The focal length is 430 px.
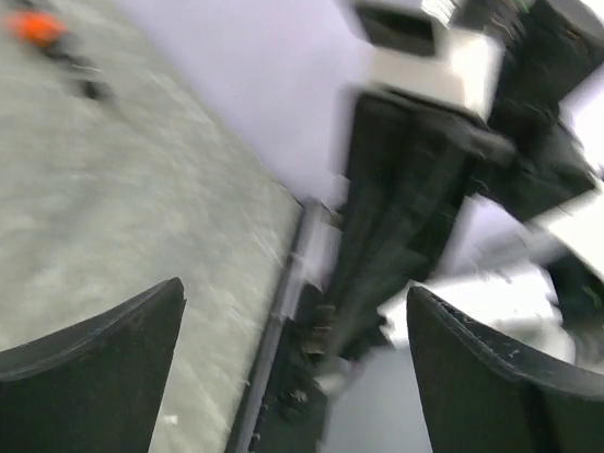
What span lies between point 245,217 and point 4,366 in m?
0.56

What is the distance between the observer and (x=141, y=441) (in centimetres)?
11.4

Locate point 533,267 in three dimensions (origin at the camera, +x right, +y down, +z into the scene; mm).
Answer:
(269, 48, 488)

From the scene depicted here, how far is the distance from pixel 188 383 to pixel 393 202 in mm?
350

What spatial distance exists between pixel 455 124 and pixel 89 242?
1.221 feet

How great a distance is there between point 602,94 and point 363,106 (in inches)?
22.23

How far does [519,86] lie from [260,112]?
0.52 metres

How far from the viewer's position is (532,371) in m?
0.07

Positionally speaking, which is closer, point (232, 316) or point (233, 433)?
point (233, 433)

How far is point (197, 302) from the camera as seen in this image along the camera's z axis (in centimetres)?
50.7

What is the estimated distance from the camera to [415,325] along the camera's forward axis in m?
0.14

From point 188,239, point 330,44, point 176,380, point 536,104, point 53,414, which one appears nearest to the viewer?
point 53,414

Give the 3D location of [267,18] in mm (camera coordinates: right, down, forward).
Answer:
(-48, -292, 609)

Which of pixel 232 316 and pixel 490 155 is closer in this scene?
pixel 490 155

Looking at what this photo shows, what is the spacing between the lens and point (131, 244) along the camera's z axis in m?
0.47

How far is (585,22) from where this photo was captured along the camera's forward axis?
0.21m

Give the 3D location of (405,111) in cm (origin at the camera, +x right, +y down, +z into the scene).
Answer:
(4.8, -5.3, 20.0)

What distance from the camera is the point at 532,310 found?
0.47 metres

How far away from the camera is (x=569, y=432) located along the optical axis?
0.177ft

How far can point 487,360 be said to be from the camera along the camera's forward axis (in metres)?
0.08

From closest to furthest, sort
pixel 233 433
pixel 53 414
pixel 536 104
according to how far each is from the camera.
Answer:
pixel 53 414, pixel 536 104, pixel 233 433

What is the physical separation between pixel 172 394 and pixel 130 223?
7.42 inches

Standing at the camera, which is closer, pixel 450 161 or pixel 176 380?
pixel 450 161
